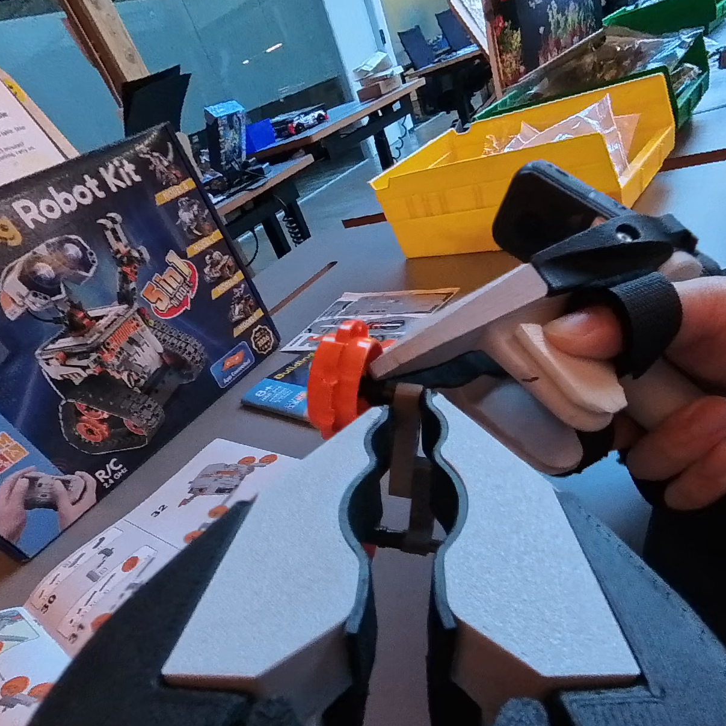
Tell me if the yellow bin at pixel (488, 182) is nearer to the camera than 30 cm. No.
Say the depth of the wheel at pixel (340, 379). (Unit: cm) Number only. 14.4
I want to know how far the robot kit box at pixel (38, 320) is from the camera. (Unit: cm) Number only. 40.2
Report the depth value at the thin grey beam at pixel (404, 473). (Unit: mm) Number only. 139
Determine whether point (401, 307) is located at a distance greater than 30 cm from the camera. Yes.
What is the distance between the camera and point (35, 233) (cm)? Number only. 40.4
